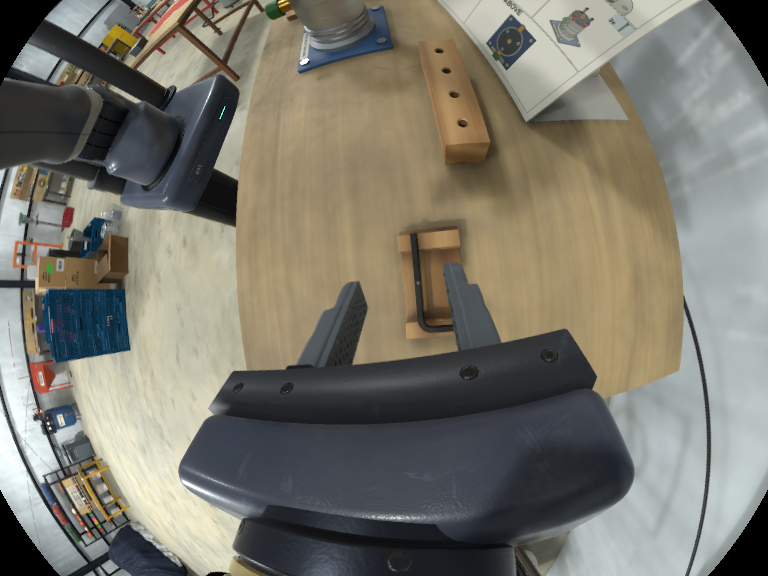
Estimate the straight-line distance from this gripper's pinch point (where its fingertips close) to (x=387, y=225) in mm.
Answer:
131

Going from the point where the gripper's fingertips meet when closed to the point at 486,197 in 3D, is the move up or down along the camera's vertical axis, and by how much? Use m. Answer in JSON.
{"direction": "up", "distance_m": 0.094}

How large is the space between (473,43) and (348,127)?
9.35 inches

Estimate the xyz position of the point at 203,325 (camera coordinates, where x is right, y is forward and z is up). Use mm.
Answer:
(-1145, 1374, -238)

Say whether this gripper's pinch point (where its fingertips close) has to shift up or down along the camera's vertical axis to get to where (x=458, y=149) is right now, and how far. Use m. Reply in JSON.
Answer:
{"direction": "up", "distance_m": 0.133}

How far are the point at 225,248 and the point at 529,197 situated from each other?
1.55 meters

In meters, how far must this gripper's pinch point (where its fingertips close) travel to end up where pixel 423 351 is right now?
0.13

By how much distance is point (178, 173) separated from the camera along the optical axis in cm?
31.5

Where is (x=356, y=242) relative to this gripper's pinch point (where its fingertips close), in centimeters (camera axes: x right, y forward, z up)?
(-4.1, 12.0, 4.8)

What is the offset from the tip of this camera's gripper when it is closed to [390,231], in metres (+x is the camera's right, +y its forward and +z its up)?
(-0.005, 0.113, 0.058)

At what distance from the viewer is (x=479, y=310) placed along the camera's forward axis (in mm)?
98

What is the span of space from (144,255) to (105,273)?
1.821 feet

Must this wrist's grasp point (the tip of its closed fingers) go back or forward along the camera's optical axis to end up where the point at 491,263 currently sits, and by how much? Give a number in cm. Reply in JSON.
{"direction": "forward", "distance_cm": 9.3}

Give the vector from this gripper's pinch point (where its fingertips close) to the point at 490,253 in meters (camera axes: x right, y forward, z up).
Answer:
(0.096, 0.093, 0.034)

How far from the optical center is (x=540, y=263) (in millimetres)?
238

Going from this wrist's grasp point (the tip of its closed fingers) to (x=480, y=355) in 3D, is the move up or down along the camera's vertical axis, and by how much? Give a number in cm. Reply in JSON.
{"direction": "down", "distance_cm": 1.8}

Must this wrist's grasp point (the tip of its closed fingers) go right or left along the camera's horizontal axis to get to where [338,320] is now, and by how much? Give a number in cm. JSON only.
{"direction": "left", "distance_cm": 3.3}

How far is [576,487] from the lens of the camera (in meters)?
0.03

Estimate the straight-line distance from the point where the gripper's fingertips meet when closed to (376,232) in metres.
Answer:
0.13

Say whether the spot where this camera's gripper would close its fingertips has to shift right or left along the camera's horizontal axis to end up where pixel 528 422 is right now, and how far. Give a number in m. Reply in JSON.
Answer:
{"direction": "right", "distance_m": 0.016}
